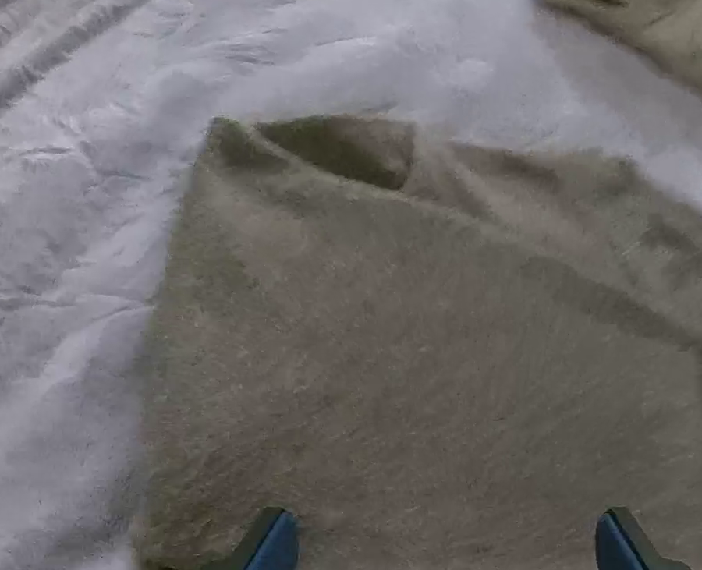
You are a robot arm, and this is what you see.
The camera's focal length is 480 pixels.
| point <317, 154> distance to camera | 19.0 centimeters |
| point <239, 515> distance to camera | 11.3 centimeters |
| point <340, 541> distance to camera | 11.5 centimeters |
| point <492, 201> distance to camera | 19.1 centimeters |
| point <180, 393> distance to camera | 12.8 centimeters |
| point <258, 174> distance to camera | 17.6 centimeters |
